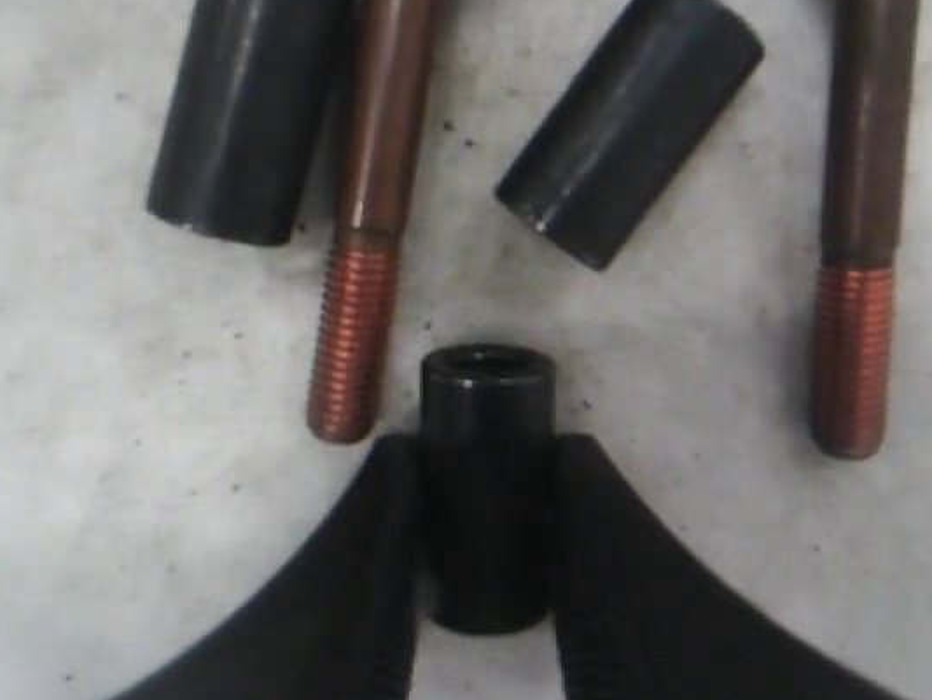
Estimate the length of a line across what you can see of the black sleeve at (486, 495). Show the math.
Actual size ≈ 3.5 cm
Opposite edges: (486, 343), (486, 632)
Size in pixels = 632 - 343 = 289 px
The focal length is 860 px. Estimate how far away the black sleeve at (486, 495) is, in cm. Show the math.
Depth = focal length · actual size / size in pixels = 860 · 3.5 / 289 = 10.4 cm
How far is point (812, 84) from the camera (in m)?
0.116
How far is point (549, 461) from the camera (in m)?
0.109
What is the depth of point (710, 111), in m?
0.102
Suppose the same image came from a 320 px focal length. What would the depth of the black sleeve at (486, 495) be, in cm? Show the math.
Depth = focal length · actual size / size in pixels = 320 · 3.5 / 289 = 3.9 cm
